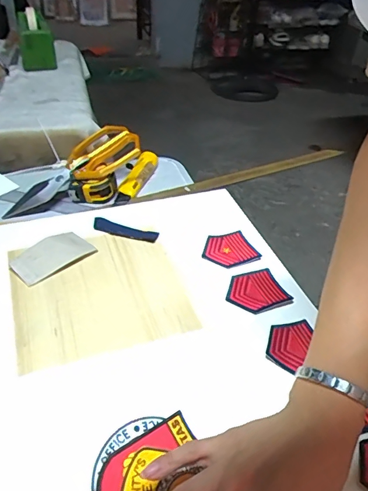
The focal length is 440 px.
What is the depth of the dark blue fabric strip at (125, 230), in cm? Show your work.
Edge pixels: (93, 222), (156, 239)
Real size parallel to the image plane ≈ 9.0 cm
Size in pixels = sqrt((156 - 93)^2 + (239 - 222)^2) = 65 px
Distance from the camera = focal length * real size / size in pixels = 440 * 9.0 / 65 = 60.9 cm
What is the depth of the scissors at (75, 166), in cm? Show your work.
Edge pixels: (4, 219), (133, 133)
Real size parallel to the image plane ≈ 23.4 cm
Size in pixels = sqrt((133 - 4)^2 + (219 - 133)^2) = 155 px
Distance from the camera = focal length * real size / size in pixels = 440 * 23.4 / 155 = 66.4 cm
